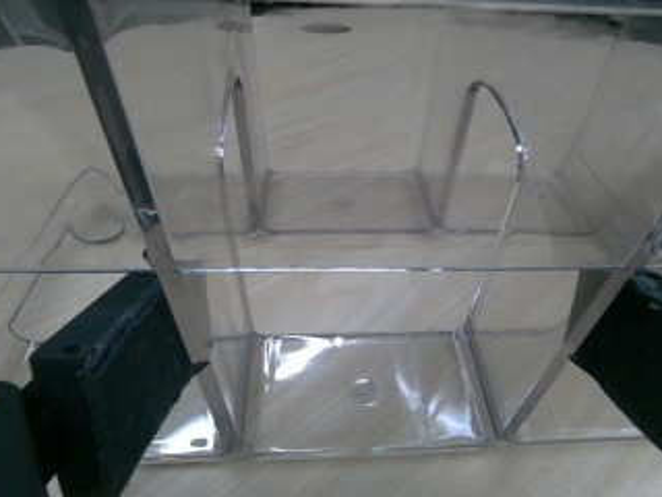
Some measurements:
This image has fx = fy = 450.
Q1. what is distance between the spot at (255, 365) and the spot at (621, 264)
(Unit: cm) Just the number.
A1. 11.5

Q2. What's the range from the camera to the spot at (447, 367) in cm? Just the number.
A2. 15.4

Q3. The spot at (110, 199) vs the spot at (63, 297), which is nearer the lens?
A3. spot at (110, 199)

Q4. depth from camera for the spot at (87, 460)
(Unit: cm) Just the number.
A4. 6.2

